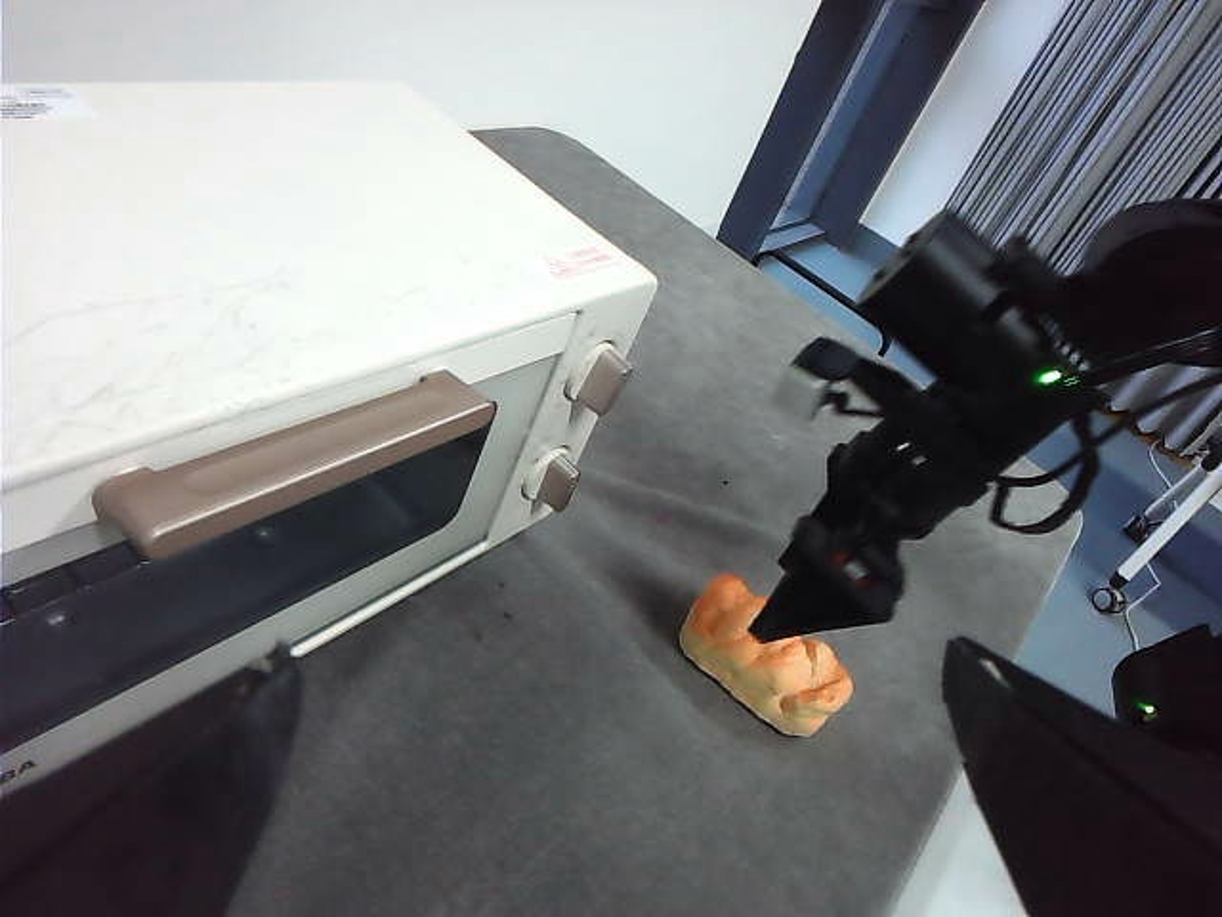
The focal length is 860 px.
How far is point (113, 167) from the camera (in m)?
0.334
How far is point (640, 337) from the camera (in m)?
0.815
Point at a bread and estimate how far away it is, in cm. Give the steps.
Position in the image: (791, 682)
Edges: (693, 604), (834, 712)
Span in the image = √((834 − 693)² + (712 − 604)²) = 178 px
True span ≈ 10.1 cm
Distance from the camera = focal length × true span / span in the image = 860 × 10.1 / 178 = 48.8 cm
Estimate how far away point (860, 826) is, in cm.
49.6
